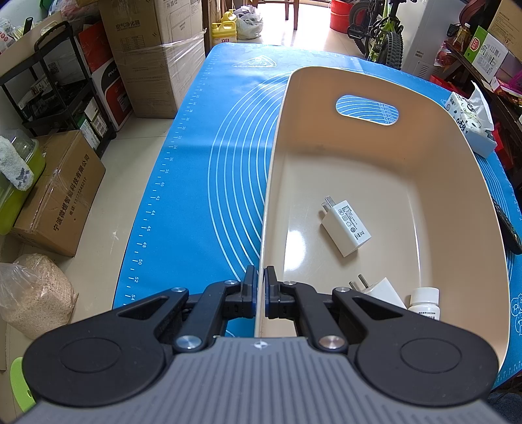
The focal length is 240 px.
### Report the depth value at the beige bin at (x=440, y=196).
22.9 cm.

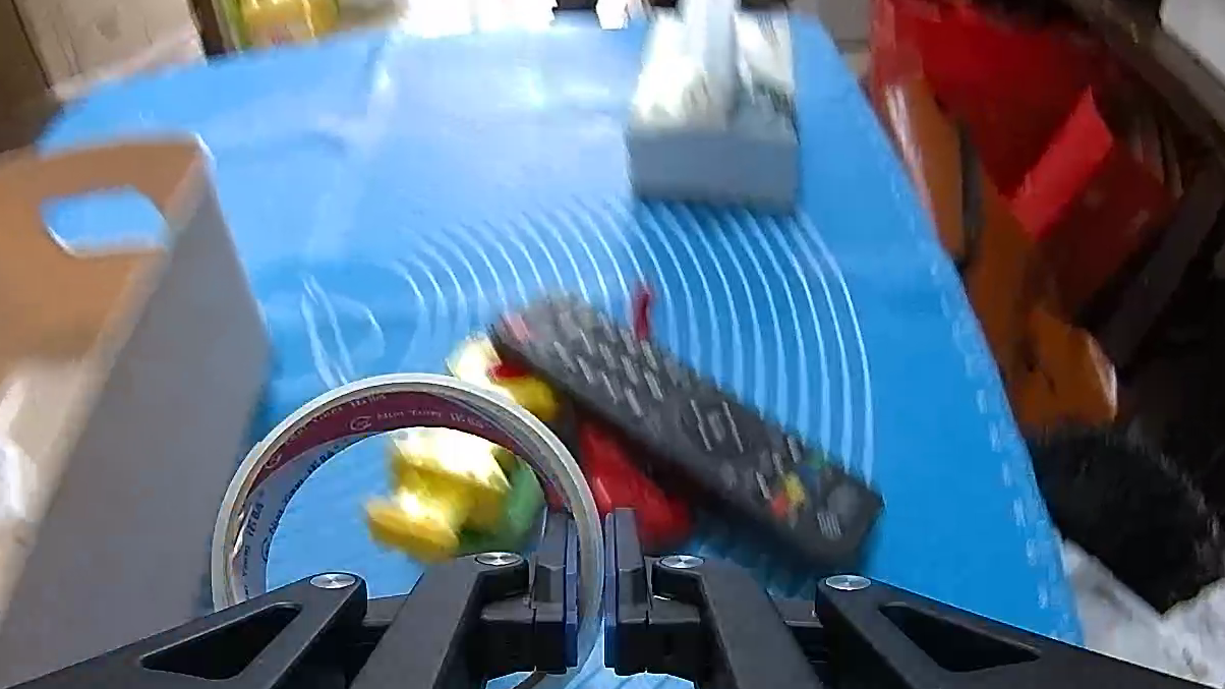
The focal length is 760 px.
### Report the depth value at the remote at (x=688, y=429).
27.4 cm.

